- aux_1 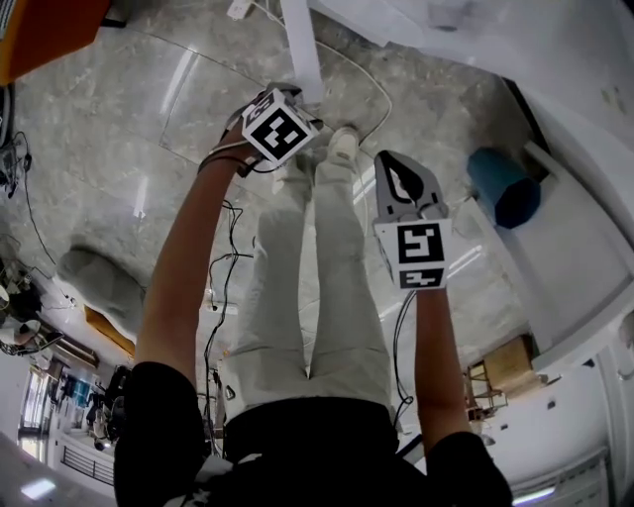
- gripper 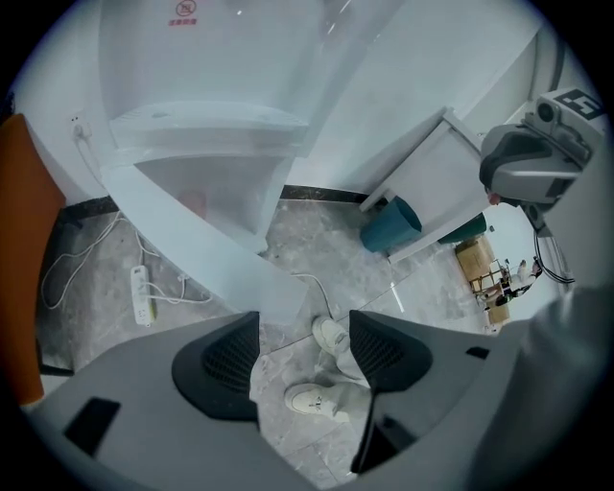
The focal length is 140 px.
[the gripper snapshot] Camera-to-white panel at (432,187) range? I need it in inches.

23.3 inches, roughly.

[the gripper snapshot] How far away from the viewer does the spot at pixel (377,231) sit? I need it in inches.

It's roughly 28.0 inches from the lens.

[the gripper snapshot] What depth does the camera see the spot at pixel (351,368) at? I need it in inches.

I'd estimate 13.3 inches.

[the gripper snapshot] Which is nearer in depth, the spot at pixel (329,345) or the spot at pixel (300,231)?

The spot at pixel (329,345) is closest.

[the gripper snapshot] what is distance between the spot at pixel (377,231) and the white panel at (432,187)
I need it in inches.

Close to 15.3 inches.

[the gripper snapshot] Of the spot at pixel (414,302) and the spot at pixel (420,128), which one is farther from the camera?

That would be the spot at pixel (414,302).

